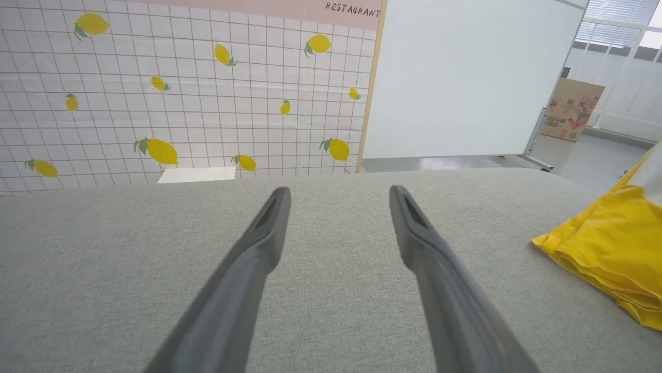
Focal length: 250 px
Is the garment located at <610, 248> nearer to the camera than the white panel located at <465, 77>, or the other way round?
garment
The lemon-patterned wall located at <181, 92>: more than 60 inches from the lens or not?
no
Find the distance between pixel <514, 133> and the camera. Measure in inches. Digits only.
54.3
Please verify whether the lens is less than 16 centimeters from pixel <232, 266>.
yes
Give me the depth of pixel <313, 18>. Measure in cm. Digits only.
71.9
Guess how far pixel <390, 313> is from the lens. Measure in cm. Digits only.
20.7
